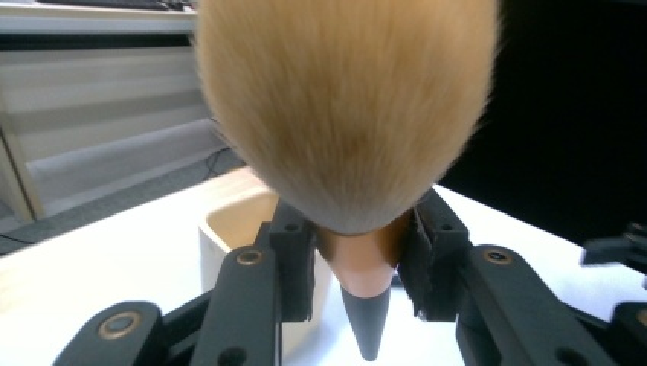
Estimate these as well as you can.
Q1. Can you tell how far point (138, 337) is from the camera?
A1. 5.2 centimetres

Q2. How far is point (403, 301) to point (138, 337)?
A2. 31.5 centimetres

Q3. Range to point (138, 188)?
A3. 154.2 centimetres

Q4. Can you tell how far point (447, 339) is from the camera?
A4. 30.1 centimetres

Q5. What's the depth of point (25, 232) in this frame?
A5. 120.6 centimetres

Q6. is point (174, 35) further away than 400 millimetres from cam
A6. Yes

